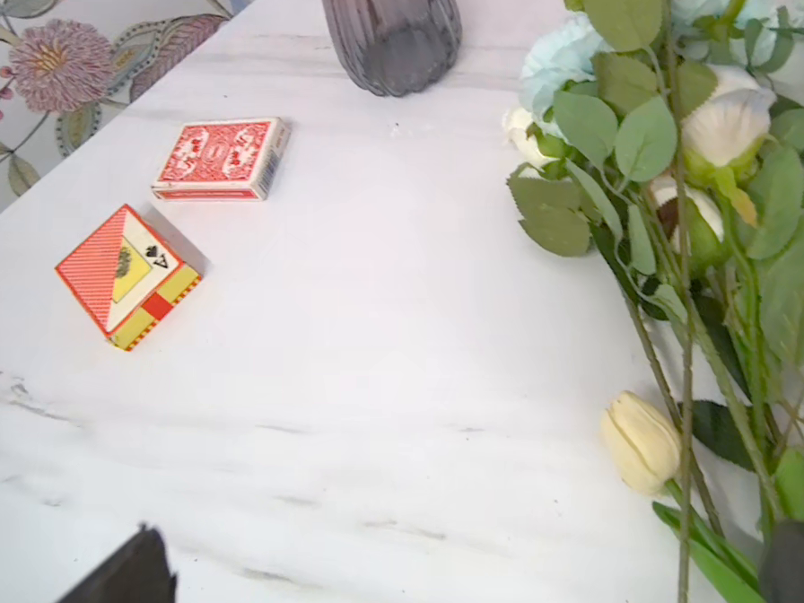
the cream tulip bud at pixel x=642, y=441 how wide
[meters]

Around 0.032 metres

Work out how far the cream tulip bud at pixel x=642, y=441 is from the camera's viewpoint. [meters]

Around 0.282 metres

